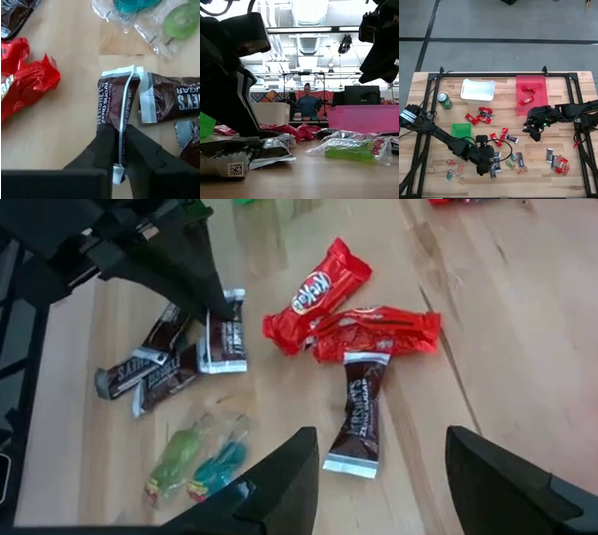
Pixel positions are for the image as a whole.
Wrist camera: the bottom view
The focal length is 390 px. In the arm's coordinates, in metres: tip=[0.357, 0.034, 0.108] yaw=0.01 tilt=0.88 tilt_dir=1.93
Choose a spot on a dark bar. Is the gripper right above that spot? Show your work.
Dark bar: at (360, 413)
Spot straight below the gripper: (454, 502)
Error right in the picture: about -0.046 m
Error up in the picture: about 0.050 m
Picture right, in the arm's axes = (cos(yaw), sin(yaw)) = (cos(0.01), sin(0.01)) = (1.000, 0.010)
Picture up, in the arm's axes = (-sin(yaw), cos(yaw)) = (-0.010, 1.000)
Move = error right * picture right + error up * picture up = -0.046 * (1.000, 0.010) + 0.050 * (-0.010, 1.000) = (-0.046, 0.050) m
New position = tip + move = (0.357, 0.034) + (-0.046, 0.050) = (0.311, 0.084) m
Length of the move = sqrt((-0.046)^2 + 0.050^2) = 0.068 m
Lined up (within 0.02 m)? 0.068 >= 0.02, so no
